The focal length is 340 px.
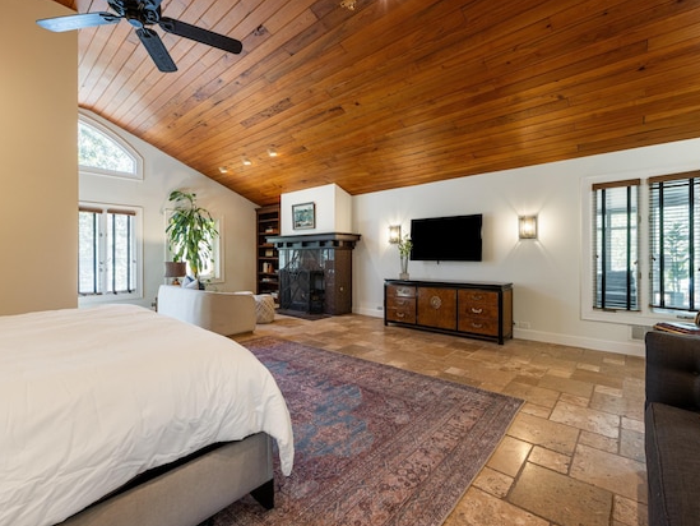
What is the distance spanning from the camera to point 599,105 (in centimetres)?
333

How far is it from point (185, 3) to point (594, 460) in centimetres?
489

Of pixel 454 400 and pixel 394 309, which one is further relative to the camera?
pixel 394 309

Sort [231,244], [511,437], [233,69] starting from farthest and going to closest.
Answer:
[231,244] → [233,69] → [511,437]

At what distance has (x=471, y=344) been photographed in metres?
4.44

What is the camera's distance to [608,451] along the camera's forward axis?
6.58 feet

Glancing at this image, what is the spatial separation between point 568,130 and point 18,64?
18.6 feet

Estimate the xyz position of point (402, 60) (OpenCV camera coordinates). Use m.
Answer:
(0.53, -2.04, 3.40)

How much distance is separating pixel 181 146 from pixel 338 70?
4.27m

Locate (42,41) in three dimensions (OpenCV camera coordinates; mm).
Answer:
(-3012, -2173, 3451)

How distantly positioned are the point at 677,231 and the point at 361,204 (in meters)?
4.72

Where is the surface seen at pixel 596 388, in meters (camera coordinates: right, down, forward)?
(2.20, 1.12, 2.91)

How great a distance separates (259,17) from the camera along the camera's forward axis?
10.7 feet

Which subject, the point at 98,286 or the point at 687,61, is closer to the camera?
the point at 687,61

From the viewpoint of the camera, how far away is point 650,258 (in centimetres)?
377

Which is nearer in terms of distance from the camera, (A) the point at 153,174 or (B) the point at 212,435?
(B) the point at 212,435

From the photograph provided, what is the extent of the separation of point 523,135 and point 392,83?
172 cm

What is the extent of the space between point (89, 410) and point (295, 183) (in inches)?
243

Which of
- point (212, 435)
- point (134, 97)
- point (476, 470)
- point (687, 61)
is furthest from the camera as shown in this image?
point (134, 97)

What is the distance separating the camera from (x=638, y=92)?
309cm

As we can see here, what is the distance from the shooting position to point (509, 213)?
4802 millimetres

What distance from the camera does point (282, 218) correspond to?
771cm

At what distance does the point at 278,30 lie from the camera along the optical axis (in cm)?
336
